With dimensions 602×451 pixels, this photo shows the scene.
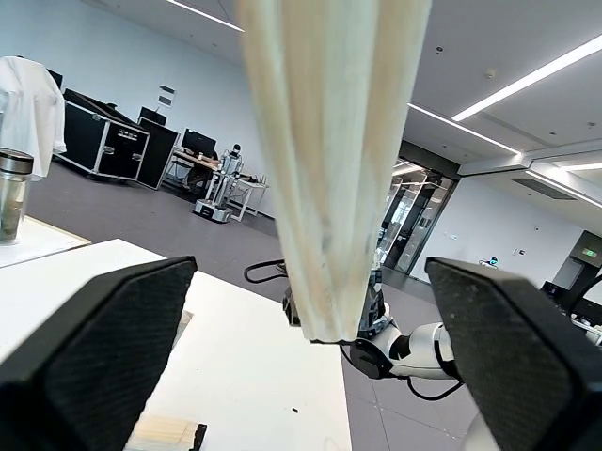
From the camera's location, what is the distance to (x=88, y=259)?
0.66 metres

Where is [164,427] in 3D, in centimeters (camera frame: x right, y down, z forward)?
(-18.6, 23.5, 37.0)

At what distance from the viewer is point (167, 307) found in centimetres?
7.9

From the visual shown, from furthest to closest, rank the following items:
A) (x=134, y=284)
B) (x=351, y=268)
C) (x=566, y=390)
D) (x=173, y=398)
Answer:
(x=173, y=398), (x=351, y=268), (x=134, y=284), (x=566, y=390)

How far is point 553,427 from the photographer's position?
4.8 cm

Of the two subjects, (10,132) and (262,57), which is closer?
(262,57)

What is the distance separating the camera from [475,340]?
6.9 cm

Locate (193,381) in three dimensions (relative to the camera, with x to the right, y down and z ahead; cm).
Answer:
(-18.3, 21.7, 45.7)

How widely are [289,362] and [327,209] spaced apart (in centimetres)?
57.9

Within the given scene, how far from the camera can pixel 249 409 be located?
45.1cm

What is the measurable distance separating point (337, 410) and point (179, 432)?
0.28 m

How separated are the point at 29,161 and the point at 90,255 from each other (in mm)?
226

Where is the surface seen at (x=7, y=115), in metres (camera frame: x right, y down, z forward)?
(-1.462, -0.642, 1.361)

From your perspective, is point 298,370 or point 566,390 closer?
point 566,390

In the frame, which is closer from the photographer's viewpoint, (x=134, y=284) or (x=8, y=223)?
(x=134, y=284)

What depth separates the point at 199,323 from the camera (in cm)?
59.9

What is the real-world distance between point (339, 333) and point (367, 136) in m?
0.10

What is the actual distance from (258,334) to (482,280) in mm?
634

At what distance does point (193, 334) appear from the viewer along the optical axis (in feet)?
1.83

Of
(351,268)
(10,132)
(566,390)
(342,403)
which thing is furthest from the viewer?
(10,132)

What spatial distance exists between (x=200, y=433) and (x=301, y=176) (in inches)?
16.32

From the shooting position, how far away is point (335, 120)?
0.07 meters

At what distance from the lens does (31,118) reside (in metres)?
1.42
